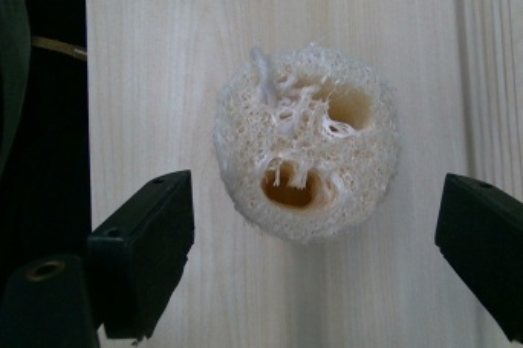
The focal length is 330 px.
[request] I want to know how far the loofah located at x=306, y=145 is from the camera. [centimetres] Tell me briefly.
[reply] It's roughly 10.4 cm from the lens.
[request] would the loofah located at x=306, y=145 be more than 2 cm across
[reply] yes
